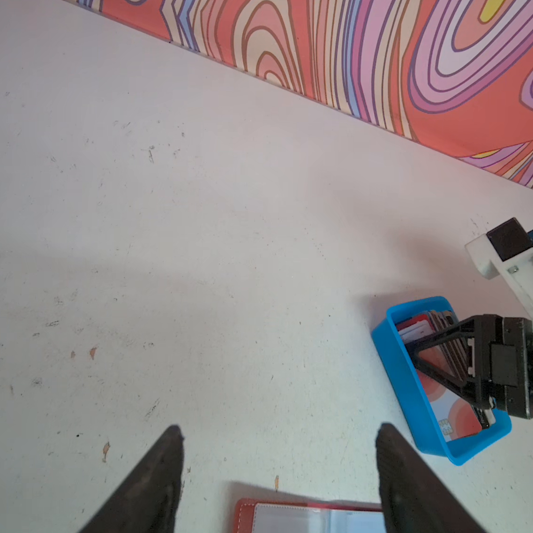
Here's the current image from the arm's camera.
quick check: the small blue tray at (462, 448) left or right of the tool tip
Answer: right
By how much should the gripper move forward to bring its tips level with the small blue tray?
Answer: 0.117 m
State the up/down offset of the small blue tray from the gripper's pointing line in the gripper's frame.
Answer: down 0.172 m
